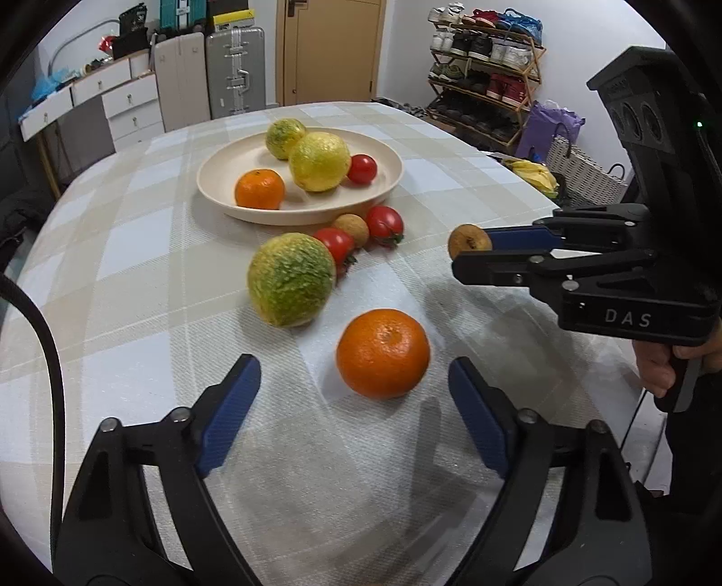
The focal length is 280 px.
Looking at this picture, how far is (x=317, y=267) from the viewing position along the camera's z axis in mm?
158

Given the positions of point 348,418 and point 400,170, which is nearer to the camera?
point 348,418

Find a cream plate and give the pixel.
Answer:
[216, 198]

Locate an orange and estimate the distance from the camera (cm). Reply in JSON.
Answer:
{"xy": [383, 354], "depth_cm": 12.5}

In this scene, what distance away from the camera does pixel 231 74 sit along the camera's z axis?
4.516 ft

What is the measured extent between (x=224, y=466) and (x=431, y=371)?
0.439 feet

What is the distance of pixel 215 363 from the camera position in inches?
6.05

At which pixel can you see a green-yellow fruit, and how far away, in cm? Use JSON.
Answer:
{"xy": [291, 279], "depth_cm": 14.9}

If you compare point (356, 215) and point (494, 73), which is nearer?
point (356, 215)

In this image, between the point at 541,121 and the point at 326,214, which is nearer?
the point at 326,214

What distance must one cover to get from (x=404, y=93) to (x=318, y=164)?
287.1 centimetres

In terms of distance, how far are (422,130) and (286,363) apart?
518mm

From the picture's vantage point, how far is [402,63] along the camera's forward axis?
7.161 ft

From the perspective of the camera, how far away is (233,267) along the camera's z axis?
0.21 meters

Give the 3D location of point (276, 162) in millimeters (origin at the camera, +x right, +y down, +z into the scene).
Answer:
(-102, -159, 331)

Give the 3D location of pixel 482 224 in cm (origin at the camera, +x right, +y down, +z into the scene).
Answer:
(13.7, -6.3, 27.1)

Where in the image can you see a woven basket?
[582, 171]

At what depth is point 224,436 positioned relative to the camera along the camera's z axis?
0.07 metres

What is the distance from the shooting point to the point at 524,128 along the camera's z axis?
122.5cm

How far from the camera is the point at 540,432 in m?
0.07
